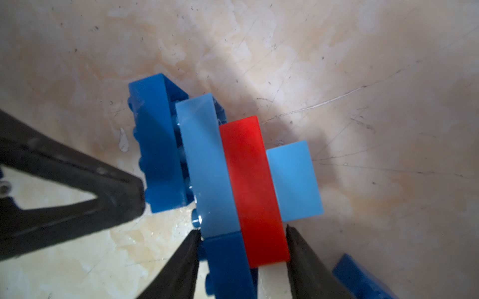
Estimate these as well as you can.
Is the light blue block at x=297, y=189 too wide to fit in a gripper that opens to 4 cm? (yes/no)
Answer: no
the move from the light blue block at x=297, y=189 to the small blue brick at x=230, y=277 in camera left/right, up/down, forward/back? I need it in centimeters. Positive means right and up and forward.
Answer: (-3.0, -3.7, -0.1)
